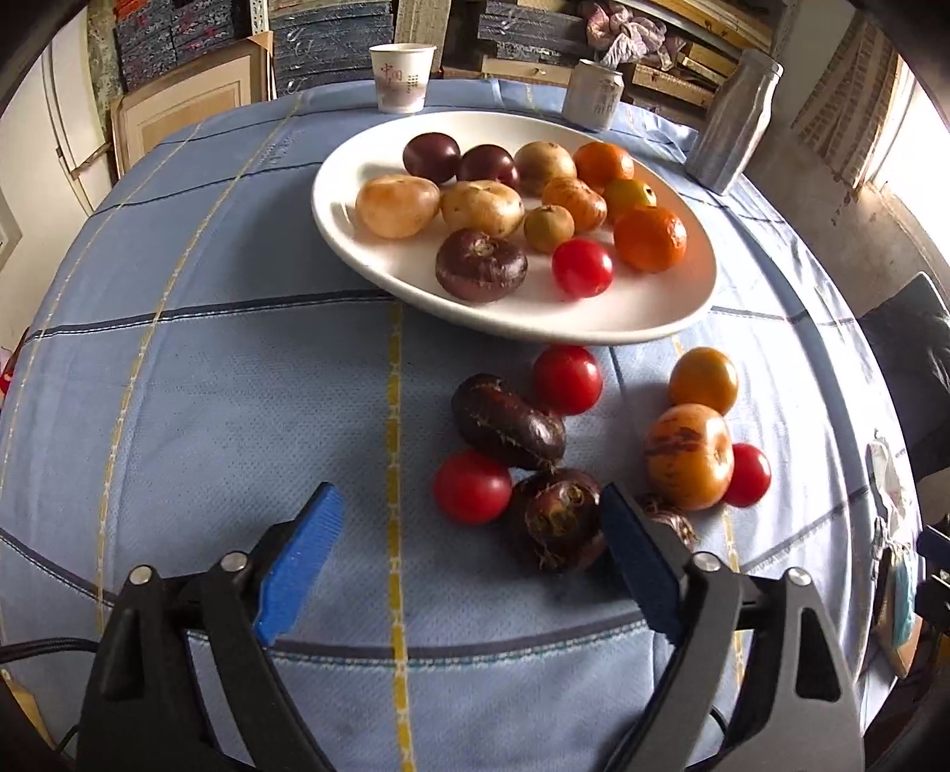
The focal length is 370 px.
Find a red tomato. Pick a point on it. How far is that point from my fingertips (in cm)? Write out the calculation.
Where the fingertips would meet: at (469, 486), depth ~ 13.1 cm
Red tomato: at (569, 384), depth ~ 13.9 cm
Forward = object depth - fingertip depth = 13.9 - 13.1 = 0.8 cm
Right of the fingertips ~ 3.9 cm
Down from the fingertips ~ -3.7 cm
Distance = sqrt(forward**2 + right**2 + down**2) = sqrt(0.8**2 + 3.9**2 + (-3.7)**2) = 5.4 cm
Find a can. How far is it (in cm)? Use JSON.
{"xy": [595, 89], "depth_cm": 29.5}
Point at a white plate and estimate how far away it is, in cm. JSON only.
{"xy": [641, 306], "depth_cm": 18.2}
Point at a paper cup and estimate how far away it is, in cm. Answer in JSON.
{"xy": [393, 81], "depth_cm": 27.7}
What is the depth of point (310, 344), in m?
0.162
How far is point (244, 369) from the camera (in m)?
0.152
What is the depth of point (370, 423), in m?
0.147
